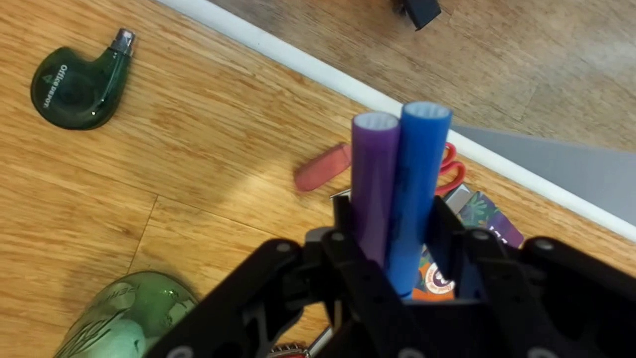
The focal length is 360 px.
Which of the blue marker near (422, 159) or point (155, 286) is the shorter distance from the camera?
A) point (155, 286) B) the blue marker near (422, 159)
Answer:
B) the blue marker near (422, 159)
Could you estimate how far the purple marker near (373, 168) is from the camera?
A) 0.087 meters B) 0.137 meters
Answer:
B) 0.137 meters
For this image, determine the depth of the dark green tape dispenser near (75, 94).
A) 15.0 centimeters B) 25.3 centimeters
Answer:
B) 25.3 centimeters
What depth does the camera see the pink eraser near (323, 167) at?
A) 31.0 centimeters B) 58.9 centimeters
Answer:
A) 31.0 centimeters
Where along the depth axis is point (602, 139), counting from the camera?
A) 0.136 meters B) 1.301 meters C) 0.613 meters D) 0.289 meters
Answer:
B) 1.301 meters
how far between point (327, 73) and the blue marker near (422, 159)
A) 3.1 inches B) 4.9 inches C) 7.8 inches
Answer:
C) 7.8 inches
